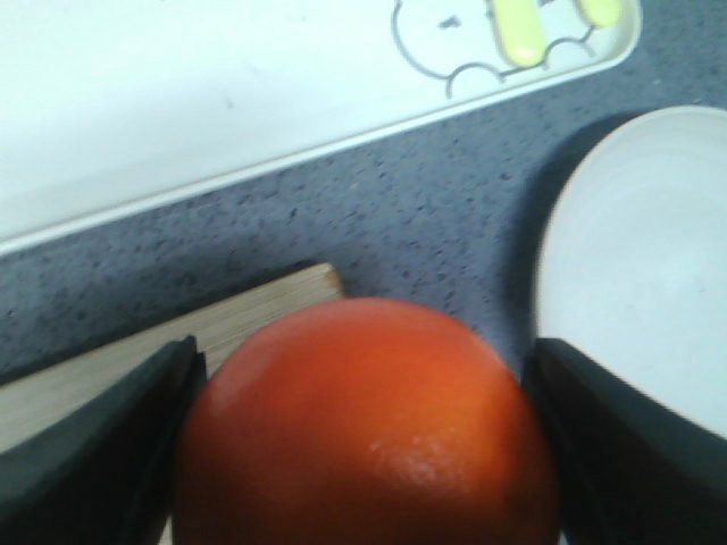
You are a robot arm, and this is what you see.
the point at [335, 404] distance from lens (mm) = 84
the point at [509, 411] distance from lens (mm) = 92
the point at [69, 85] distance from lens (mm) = 203
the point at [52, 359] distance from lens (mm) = 187
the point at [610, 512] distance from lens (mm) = 82
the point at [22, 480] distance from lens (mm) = 64
